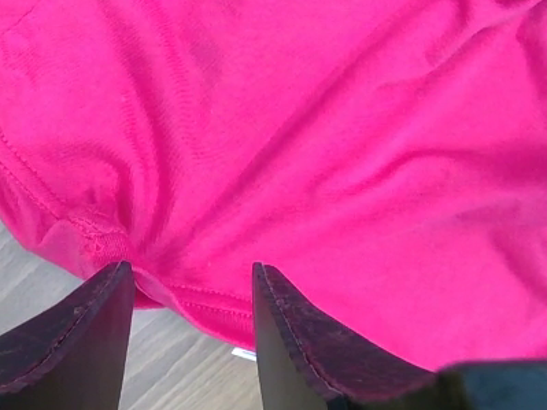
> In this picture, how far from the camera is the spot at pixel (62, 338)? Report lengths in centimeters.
8.8 cm
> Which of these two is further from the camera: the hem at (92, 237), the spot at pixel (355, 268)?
The spot at pixel (355, 268)
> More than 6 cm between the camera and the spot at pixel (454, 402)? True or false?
False
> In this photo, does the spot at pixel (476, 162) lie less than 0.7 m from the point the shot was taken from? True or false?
True
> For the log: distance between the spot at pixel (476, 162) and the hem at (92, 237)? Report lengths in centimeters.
18.1 cm
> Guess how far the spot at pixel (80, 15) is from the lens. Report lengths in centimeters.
20.4 cm
